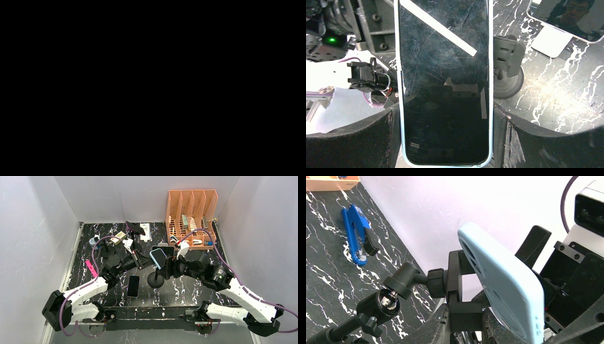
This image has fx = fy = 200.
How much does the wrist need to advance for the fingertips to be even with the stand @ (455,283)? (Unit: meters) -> Looks like 0.018 m.
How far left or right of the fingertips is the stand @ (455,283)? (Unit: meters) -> About 0.009 m left, I think.
